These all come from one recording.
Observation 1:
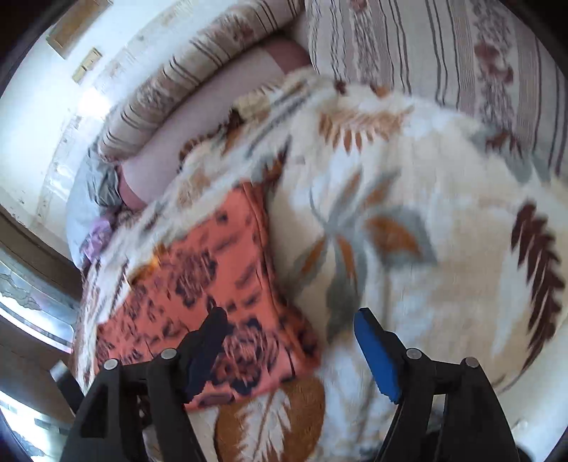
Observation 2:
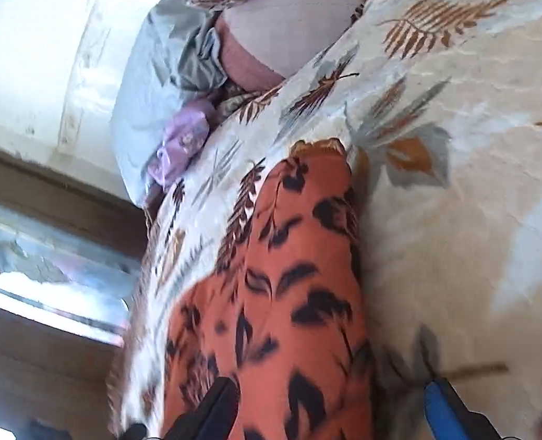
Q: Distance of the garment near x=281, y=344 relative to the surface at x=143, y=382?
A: Around 46.9 centimeters, point to point.
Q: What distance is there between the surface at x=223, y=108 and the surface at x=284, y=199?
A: They're about 53.2 centimeters apart.
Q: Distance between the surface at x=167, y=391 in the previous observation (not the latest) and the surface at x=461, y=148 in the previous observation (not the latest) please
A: Around 27.6 centimeters.
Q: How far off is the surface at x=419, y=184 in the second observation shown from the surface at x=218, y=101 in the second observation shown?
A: Around 58.4 centimeters, point to point.
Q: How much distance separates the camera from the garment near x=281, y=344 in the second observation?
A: About 12.0 centimeters from the camera.
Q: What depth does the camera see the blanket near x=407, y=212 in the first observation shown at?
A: That's 15.1 centimeters.
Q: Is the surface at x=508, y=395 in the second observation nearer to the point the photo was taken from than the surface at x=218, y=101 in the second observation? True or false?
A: true
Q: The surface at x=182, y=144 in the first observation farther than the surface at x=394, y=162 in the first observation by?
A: 34.7 centimeters, approximately.
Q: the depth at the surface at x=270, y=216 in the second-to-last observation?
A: I'd say 24.5 centimeters.
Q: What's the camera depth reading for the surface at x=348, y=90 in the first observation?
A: It's 31.7 centimeters away.
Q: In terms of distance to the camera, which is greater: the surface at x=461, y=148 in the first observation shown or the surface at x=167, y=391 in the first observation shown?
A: The surface at x=461, y=148 in the first observation shown is more distant.
